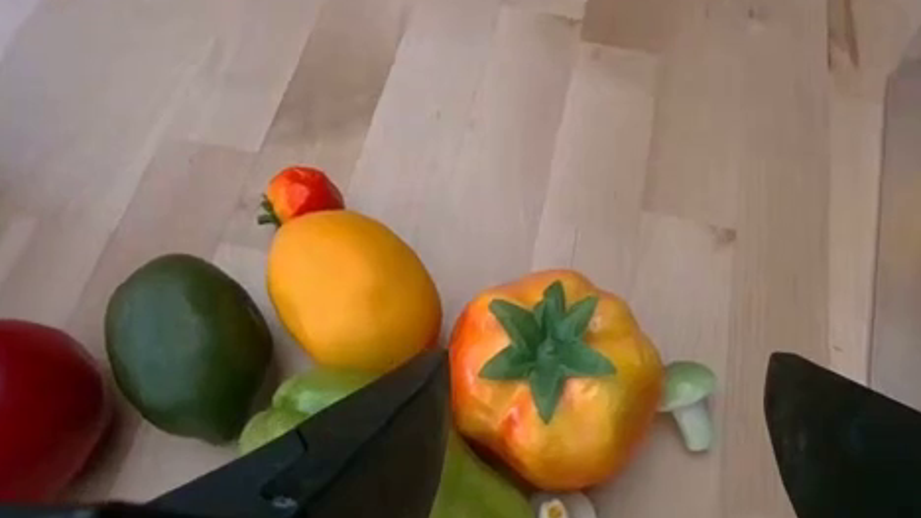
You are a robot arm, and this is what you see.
Please say distance from gripper finger tip until the dark green fruit seen at [187, 345]. Give it in centimetres.
18.4

aim check on the orange round fruit seen at [351, 288], tolerance 3.8 centimeters
Nope

Can you see if the red apple is left of the fingertips?
Yep

Say which of the little mushroom and the orange pepper is closer to the gripper's fingertips.
orange pepper

Tell me the along-axis distance from the gripper's tips to the orange round fruit seen at [351, 288]. Give it in centimetres.
11.7

Up or down, and how much, to bring the fingers in line with the red apple in the wrist camera picture (centimetres)?
down 5.8

